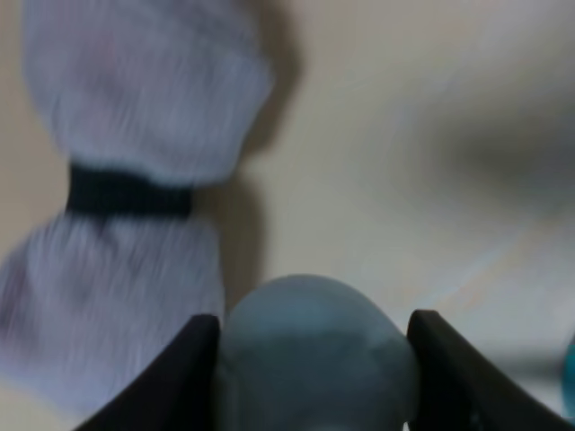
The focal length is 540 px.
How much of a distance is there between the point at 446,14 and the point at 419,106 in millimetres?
45

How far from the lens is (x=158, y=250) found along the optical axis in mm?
227

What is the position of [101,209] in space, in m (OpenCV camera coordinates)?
(-0.080, -0.001, 0.236)

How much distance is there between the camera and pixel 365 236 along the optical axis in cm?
28.7

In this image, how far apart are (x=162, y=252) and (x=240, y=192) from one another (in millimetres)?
73

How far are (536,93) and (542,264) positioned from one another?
0.09 meters

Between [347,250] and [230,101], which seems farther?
[347,250]

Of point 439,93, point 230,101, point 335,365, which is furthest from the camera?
point 439,93

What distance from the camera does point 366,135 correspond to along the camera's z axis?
0.28 meters

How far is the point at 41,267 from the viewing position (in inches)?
8.35

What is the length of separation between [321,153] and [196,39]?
87 millimetres

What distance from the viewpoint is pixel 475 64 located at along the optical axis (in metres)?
0.27

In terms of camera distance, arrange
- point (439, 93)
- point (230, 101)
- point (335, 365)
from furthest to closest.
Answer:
1. point (439, 93)
2. point (230, 101)
3. point (335, 365)

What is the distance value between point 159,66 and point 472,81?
0.15m

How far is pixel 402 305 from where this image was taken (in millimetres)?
291

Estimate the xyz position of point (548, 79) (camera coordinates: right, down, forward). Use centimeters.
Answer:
(12.8, -6.5, 26.9)

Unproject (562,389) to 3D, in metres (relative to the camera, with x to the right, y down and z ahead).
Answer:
(0.144, 0.092, 0.288)

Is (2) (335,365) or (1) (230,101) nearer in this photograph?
(2) (335,365)

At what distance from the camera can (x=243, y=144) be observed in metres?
0.29

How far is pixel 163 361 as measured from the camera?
0.09 meters

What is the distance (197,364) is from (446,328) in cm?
4.9

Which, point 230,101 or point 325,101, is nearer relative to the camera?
point 230,101

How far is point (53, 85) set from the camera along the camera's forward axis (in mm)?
235
